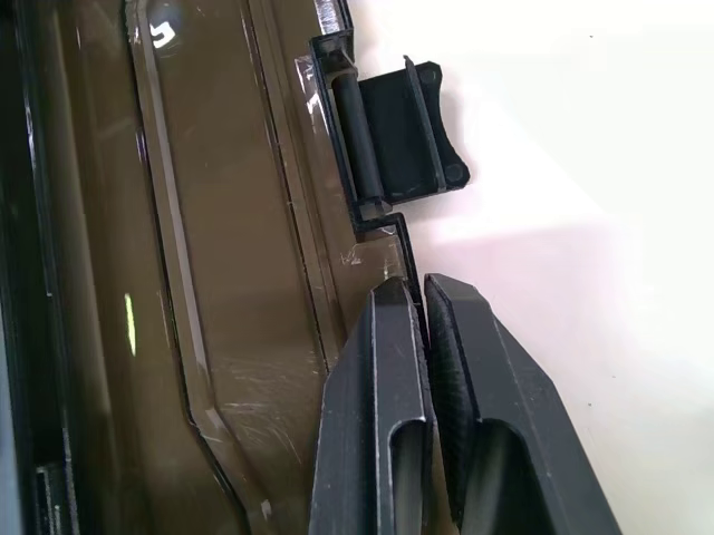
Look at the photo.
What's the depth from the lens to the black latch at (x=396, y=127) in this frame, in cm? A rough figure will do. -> 9 cm
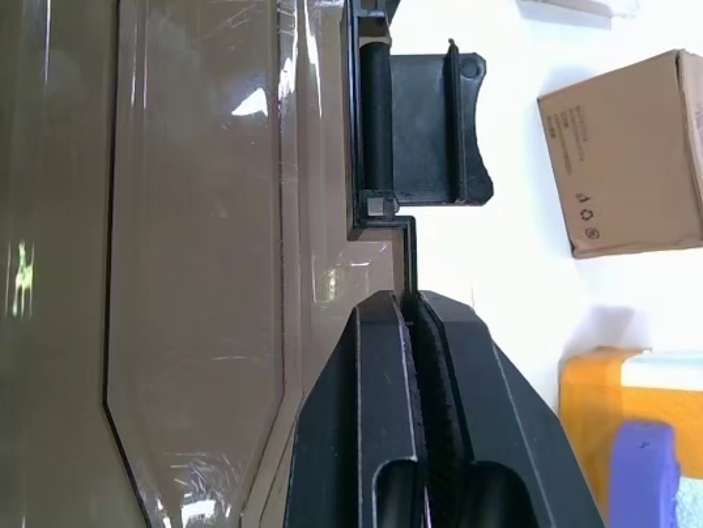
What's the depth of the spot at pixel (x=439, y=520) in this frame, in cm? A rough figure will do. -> 7 cm
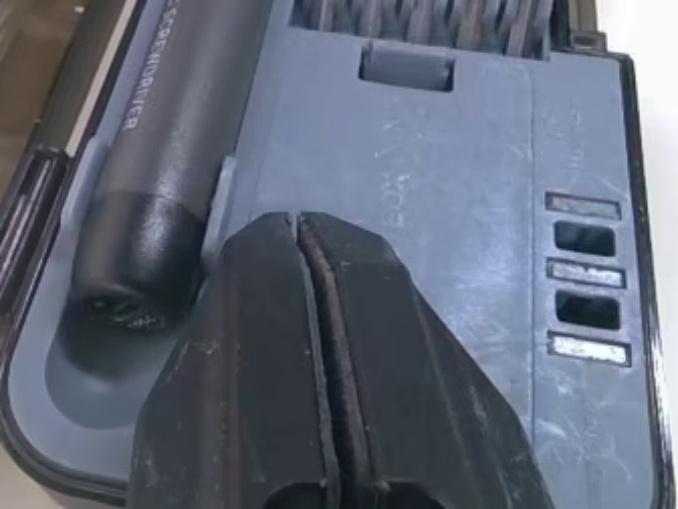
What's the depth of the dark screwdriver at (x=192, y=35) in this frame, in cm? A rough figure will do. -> 12 cm
